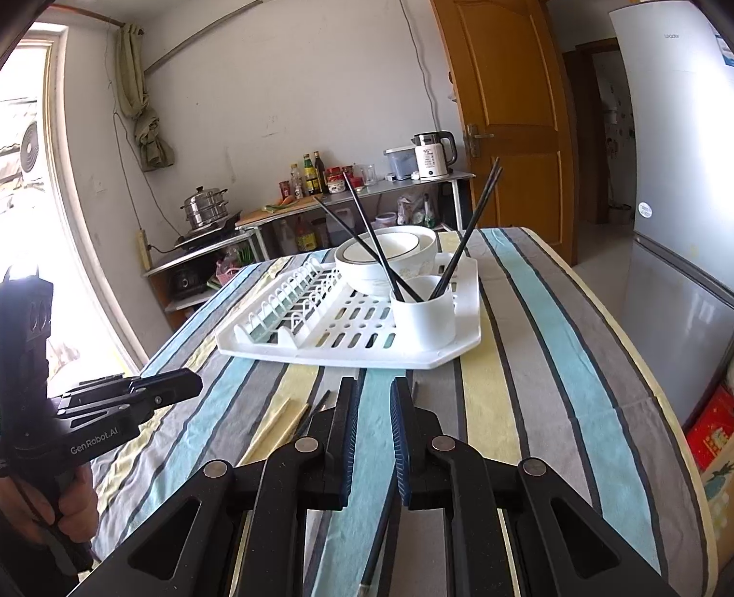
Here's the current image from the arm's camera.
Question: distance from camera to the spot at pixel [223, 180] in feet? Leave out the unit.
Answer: 5

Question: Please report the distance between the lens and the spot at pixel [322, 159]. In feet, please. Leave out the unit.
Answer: 5

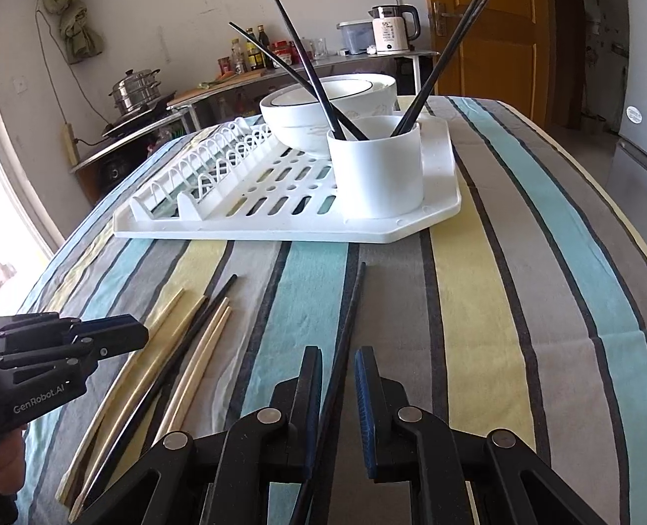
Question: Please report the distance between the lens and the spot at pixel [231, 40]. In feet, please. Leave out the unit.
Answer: 4

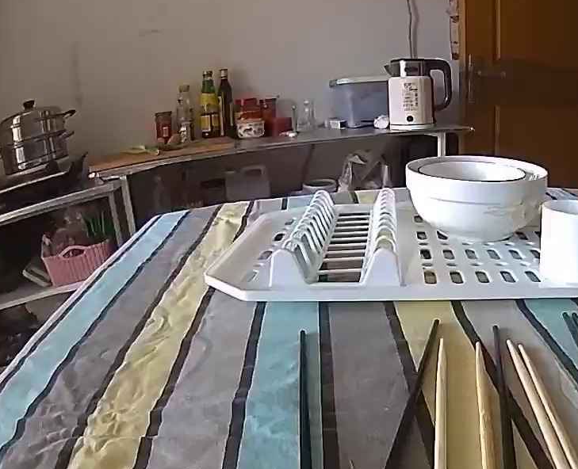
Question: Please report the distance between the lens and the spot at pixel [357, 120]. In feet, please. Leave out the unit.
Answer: 6

